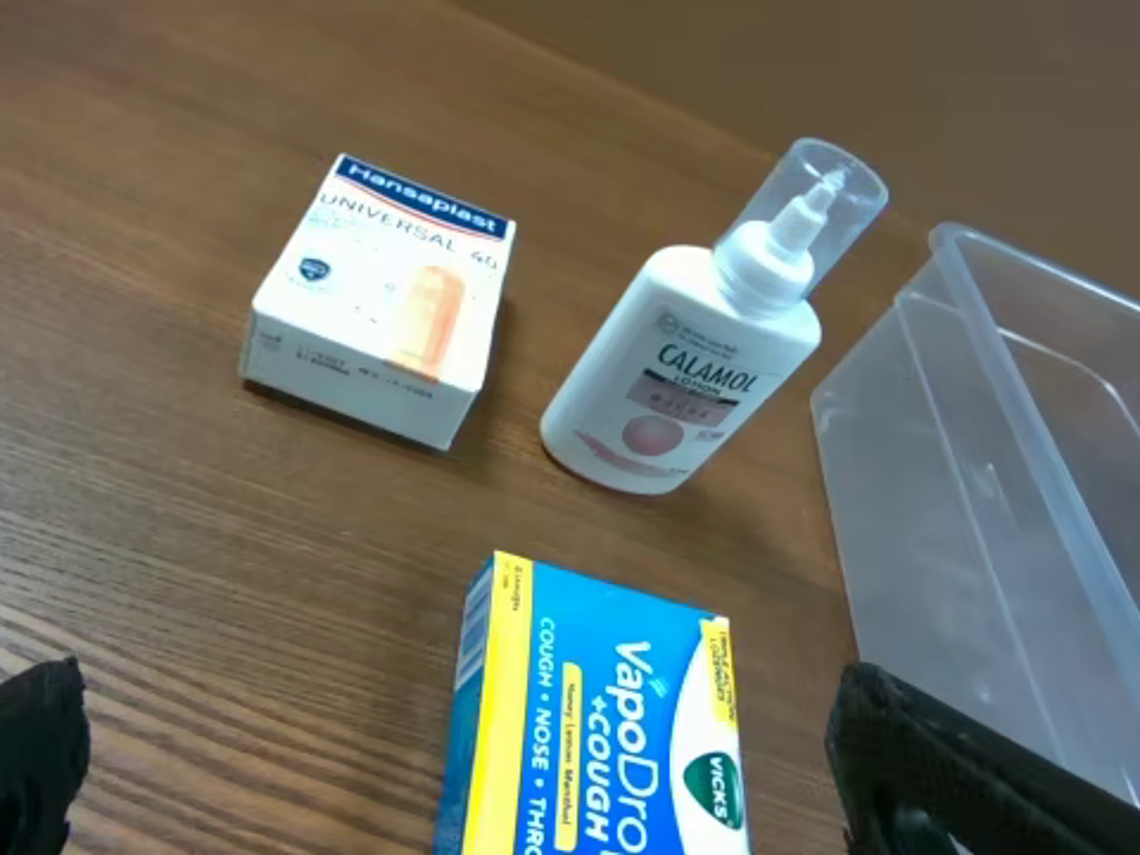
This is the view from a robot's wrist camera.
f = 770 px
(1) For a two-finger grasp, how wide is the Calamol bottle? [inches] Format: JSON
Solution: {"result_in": 2.3}
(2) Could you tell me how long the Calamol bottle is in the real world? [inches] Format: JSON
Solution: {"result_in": 5.5}
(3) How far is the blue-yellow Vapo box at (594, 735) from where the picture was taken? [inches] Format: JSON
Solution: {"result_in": 8.0}
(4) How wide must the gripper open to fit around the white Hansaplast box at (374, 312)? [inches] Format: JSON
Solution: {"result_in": 3.1}
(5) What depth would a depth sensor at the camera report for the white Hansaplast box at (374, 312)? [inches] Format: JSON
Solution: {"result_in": 10.3}
